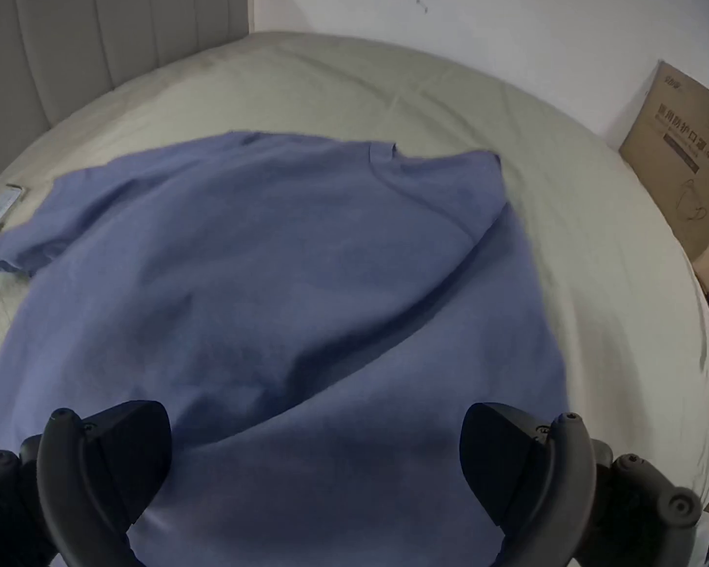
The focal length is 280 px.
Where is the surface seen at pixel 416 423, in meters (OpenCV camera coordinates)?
(0.024, 0.052, 0.094)

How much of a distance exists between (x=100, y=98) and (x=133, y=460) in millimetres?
615

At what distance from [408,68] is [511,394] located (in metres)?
0.601

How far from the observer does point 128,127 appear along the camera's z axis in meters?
0.218

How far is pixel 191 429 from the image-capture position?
7.6 cm

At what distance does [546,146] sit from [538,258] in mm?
311

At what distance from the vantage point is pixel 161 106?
250 mm

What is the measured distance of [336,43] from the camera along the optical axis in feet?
1.835

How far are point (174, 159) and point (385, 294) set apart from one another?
187 mm

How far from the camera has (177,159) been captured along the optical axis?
0.169 meters

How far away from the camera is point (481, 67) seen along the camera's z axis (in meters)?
0.696

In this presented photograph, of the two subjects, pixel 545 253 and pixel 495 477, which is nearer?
pixel 495 477

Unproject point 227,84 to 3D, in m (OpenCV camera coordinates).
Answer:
(-0.171, -0.283, 0.296)

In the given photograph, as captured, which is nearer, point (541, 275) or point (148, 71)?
point (541, 275)

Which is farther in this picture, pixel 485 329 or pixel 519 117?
pixel 519 117

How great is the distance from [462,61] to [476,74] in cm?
18.9

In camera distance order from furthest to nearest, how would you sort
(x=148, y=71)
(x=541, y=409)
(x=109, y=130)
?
(x=148, y=71) → (x=109, y=130) → (x=541, y=409)

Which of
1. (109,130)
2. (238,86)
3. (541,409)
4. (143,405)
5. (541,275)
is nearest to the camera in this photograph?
(143,405)

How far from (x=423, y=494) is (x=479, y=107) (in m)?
0.508

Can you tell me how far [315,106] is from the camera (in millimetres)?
268

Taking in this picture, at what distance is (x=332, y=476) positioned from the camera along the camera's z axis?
7.8 centimetres

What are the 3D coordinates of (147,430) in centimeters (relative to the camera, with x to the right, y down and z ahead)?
(-6.0, 4.6, 6.0)

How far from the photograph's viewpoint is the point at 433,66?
0.526 meters
